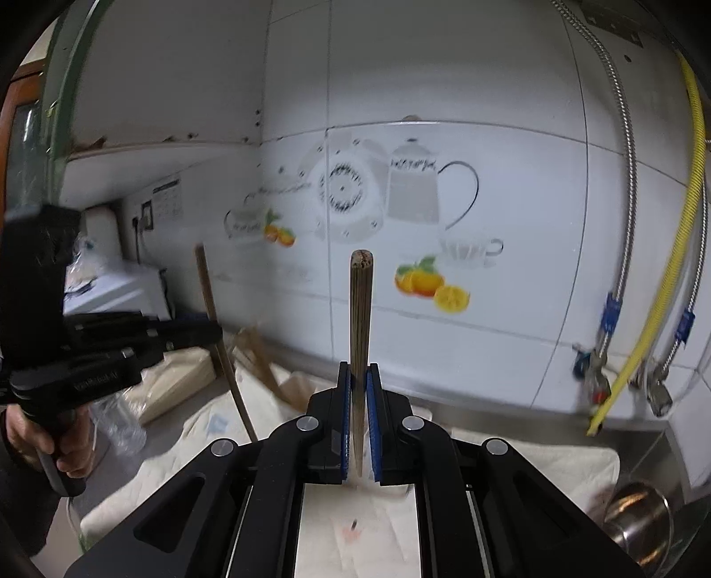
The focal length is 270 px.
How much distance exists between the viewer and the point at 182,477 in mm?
51

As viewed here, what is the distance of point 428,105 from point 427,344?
311 mm

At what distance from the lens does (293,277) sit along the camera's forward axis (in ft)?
1.412

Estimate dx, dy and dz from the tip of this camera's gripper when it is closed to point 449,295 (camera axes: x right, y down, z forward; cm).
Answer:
(11.7, -4.5, 19.9)

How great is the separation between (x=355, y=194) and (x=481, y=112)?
7.57 inches

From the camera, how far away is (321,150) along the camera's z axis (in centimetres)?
33.0

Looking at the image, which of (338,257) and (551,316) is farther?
(338,257)

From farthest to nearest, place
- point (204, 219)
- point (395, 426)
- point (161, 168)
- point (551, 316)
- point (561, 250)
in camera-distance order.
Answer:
point (204, 219), point (161, 168), point (551, 316), point (561, 250), point (395, 426)

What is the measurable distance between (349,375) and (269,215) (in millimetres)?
366

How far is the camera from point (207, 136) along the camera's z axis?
0.903ft

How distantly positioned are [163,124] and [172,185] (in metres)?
0.371

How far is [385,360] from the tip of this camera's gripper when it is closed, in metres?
0.286

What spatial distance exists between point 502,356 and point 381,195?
0.858ft

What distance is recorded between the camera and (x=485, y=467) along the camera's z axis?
0.198 ft

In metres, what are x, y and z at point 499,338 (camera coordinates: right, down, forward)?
(0.186, 0.046, 0.315)

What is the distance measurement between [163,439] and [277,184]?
506mm

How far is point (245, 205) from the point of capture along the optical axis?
1.387ft

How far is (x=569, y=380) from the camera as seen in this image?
28.1 cm

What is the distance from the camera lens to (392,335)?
38.7cm

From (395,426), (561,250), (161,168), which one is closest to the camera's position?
(395,426)

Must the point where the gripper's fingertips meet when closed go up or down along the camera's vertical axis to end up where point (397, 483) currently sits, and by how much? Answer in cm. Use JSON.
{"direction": "down", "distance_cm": 1.7}

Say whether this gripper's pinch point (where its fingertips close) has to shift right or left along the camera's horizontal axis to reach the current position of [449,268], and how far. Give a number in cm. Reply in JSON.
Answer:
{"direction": "right", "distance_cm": 11.4}

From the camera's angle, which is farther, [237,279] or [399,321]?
[237,279]

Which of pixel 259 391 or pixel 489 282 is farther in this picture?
pixel 259 391

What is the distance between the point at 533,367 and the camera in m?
0.303

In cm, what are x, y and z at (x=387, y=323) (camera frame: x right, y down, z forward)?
(4.6, 3.0, 38.3)

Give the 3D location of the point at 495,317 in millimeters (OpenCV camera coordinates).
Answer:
(176, 18, 309)
